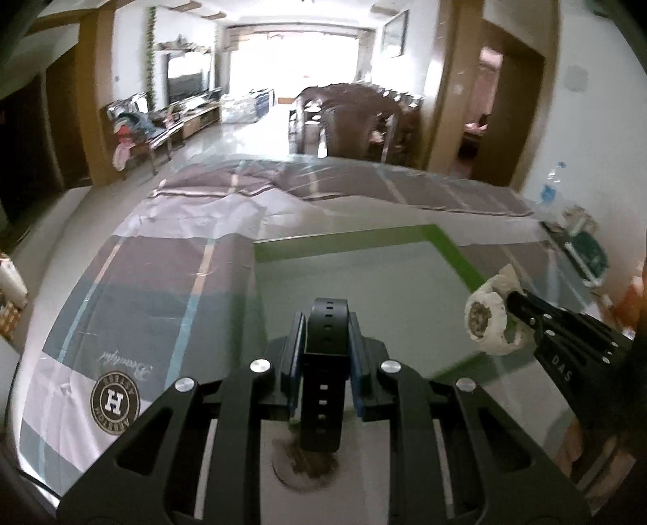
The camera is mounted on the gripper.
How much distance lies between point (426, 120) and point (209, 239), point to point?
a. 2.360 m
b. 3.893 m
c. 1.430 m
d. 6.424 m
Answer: a. 2.360 m
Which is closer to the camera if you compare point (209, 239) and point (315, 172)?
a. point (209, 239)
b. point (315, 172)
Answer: a. point (209, 239)
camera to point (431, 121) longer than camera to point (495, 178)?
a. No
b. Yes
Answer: a. No
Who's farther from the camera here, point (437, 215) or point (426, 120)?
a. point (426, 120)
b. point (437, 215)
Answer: a. point (426, 120)
